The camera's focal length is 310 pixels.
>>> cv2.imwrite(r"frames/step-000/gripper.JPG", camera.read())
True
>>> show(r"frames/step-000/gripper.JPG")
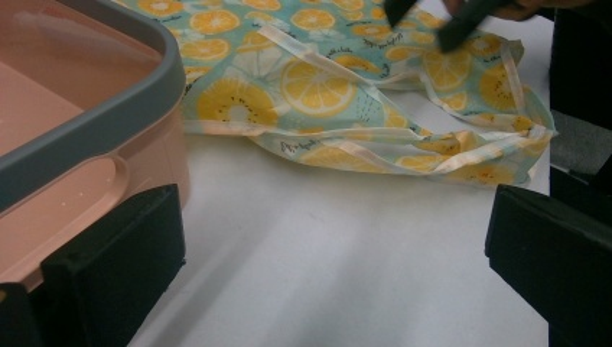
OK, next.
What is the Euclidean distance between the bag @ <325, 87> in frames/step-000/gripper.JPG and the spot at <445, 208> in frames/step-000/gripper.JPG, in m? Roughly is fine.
About 0.11 metres

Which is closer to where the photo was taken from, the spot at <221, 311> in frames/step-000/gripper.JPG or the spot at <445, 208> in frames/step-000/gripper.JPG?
The spot at <221, 311> in frames/step-000/gripper.JPG

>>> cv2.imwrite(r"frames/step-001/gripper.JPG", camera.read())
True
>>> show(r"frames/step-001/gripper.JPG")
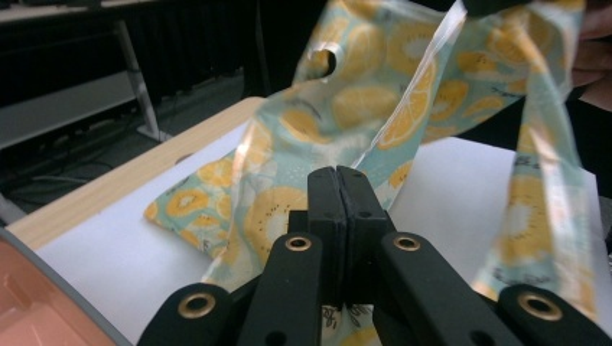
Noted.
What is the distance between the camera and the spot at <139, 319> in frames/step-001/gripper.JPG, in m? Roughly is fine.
About 0.27 metres

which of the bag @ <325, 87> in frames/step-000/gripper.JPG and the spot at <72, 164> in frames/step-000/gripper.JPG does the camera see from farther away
The bag @ <325, 87> in frames/step-000/gripper.JPG

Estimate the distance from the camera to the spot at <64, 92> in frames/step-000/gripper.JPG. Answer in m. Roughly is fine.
About 0.22 metres

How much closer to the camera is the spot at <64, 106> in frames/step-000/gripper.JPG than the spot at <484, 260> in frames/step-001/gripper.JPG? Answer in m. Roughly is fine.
0.09 metres

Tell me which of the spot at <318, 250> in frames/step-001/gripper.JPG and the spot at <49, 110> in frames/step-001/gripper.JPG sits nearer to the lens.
The spot at <318, 250> in frames/step-001/gripper.JPG

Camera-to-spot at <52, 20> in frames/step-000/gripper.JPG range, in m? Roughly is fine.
About 0.18 metres

